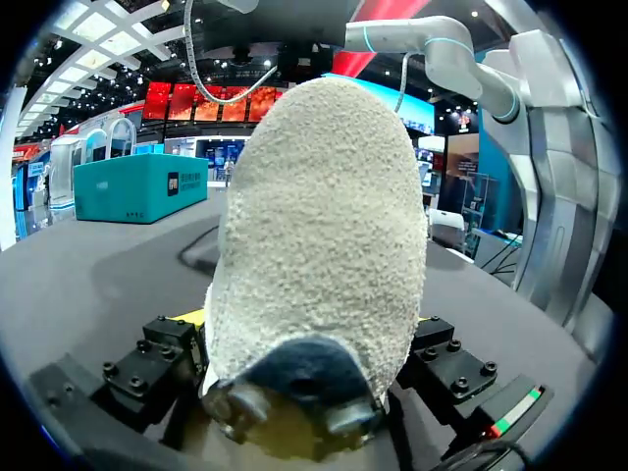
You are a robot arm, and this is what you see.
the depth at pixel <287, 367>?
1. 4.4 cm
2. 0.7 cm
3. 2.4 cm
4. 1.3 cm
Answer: 1
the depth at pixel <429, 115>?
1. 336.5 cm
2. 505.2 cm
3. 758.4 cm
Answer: 1
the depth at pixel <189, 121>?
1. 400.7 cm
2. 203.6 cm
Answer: 1
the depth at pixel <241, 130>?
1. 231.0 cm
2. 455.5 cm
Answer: 2
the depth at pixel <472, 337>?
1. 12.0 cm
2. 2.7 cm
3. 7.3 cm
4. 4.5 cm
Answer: 1
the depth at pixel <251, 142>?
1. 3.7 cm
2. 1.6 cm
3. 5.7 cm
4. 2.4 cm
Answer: 3
